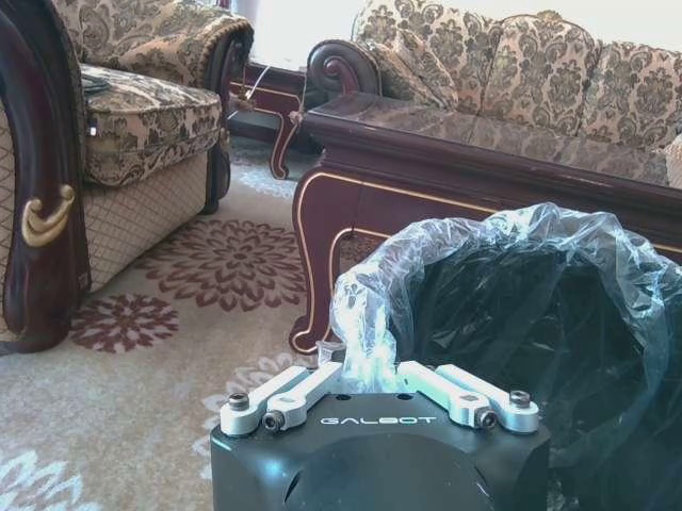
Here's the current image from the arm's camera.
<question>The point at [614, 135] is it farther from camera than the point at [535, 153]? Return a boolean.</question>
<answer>True</answer>
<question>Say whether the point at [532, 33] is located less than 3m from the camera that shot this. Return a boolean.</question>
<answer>True</answer>
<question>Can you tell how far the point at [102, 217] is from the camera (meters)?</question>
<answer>0.86m</answer>
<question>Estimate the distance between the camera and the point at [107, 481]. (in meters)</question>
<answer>0.59m</answer>
